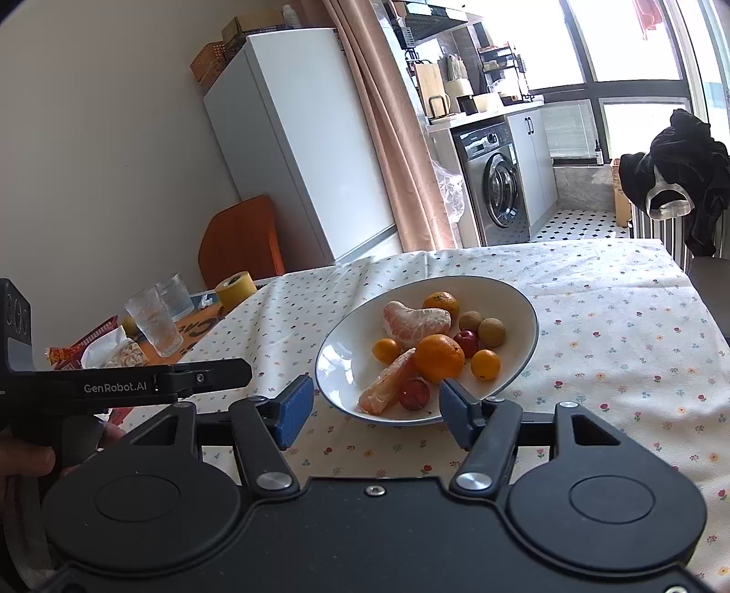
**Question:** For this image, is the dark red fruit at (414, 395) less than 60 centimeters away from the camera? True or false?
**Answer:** True.

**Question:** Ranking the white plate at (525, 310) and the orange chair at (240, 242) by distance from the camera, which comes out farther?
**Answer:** orange chair

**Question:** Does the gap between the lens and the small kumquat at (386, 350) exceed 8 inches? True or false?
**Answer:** True.

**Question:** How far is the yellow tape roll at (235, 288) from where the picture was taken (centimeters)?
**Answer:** 63.0

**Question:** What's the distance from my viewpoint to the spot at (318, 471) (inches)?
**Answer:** 9.7

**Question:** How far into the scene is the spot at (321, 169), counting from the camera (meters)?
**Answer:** 1.077

